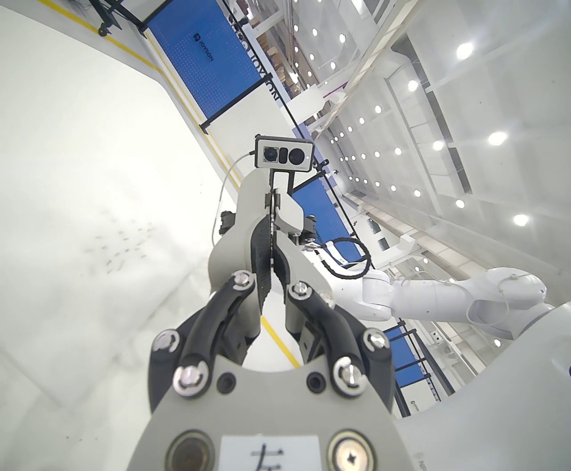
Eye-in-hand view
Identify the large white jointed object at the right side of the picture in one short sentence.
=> It is a white robot arm.
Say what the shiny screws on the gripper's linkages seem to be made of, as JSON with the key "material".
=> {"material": "metal"}
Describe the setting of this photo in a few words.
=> A large, brightly lit indoor hall
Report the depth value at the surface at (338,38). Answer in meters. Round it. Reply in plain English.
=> Estimated at 4.7 metres.
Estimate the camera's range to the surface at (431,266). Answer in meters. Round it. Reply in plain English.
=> I'd say 5.8 metres.
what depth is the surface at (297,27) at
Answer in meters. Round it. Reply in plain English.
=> It's about 5.5 metres away.
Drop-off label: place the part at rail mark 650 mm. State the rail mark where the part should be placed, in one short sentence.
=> The part should be placed at the 650 mm rail mark.
